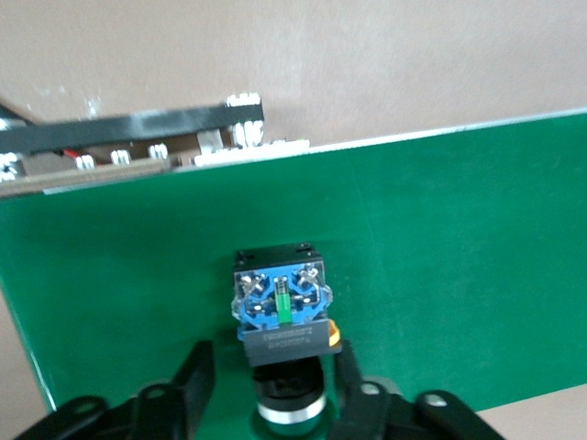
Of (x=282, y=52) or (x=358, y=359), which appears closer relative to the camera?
(x=358, y=359)

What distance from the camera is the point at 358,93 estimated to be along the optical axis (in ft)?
0.693

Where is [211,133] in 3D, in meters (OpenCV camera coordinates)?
(-0.039, -0.041, 0.162)

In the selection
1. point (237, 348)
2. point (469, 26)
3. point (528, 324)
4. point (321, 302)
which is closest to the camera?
point (321, 302)

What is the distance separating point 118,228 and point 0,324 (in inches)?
5.47

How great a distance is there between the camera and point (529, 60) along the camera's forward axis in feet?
0.735

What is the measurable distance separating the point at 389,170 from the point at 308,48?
0.097 m

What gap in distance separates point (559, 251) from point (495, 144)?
0.067 metres

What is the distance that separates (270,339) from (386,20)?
187 mm

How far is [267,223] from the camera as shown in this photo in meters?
0.148

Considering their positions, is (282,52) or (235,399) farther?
(282,52)

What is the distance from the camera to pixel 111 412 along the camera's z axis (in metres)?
0.108

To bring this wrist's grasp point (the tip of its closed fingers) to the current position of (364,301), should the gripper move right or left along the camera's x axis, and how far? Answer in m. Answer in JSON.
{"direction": "right", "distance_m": 0.042}

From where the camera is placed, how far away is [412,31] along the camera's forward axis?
0.208 m

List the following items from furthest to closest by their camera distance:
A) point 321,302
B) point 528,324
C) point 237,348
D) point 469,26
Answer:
1. point 469,26
2. point 528,324
3. point 237,348
4. point 321,302

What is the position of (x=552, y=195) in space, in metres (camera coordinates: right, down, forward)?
(0.122, -0.013, 0.167)

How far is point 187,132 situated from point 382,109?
0.121m

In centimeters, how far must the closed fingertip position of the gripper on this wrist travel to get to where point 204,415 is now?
4.3

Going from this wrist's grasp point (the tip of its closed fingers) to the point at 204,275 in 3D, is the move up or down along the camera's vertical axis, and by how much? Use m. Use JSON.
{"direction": "up", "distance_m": 0.041}

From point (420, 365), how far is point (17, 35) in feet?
0.853

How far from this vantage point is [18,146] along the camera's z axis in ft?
0.437

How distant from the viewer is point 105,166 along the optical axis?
0.138 m

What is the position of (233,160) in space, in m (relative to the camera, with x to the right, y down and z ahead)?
(-0.025, -0.025, 0.141)

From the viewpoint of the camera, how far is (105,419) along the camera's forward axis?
104mm

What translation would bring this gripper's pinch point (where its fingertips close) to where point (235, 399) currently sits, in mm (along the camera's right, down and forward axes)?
(-18, 20, 1)

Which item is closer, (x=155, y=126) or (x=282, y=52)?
(x=155, y=126)

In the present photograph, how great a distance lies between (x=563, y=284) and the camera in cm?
18.0
